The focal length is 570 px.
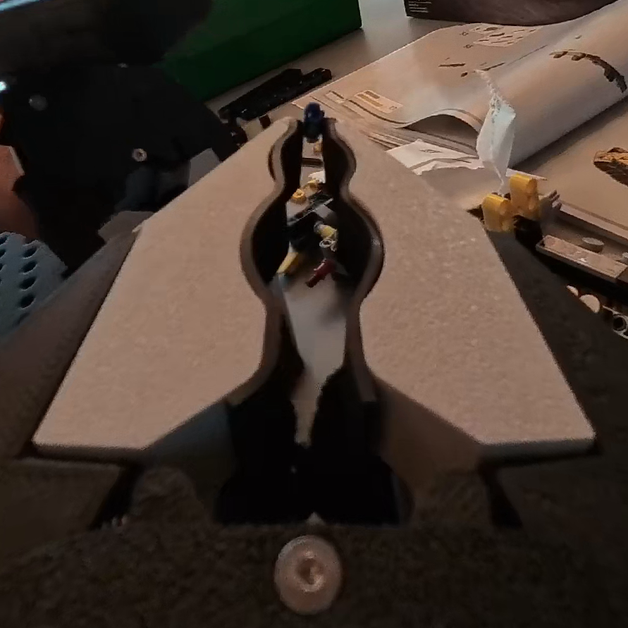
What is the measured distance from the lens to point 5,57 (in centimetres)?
19.0

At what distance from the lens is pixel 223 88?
1.970ft

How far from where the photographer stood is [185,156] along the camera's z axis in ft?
0.80

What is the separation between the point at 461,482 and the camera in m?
0.07

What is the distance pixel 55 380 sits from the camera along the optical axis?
0.247 feet

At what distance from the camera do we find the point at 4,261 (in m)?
0.40

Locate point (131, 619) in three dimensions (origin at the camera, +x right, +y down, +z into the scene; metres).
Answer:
(-0.015, 0.024, 0.054)

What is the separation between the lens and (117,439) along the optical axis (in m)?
0.07

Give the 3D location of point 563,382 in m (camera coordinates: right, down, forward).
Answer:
(0.031, 0.007, 0.074)

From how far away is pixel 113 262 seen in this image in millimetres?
90

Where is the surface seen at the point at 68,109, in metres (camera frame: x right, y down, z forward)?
(-0.097, -0.083, 0.212)

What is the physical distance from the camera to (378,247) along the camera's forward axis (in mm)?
93
